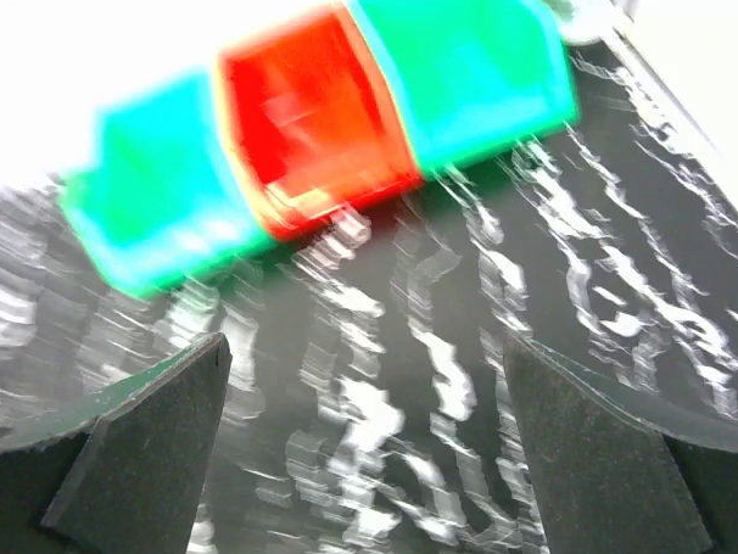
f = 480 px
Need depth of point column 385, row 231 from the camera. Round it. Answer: 38 cm
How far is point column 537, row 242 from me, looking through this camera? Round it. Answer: 34 cm
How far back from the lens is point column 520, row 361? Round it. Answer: 13 cm
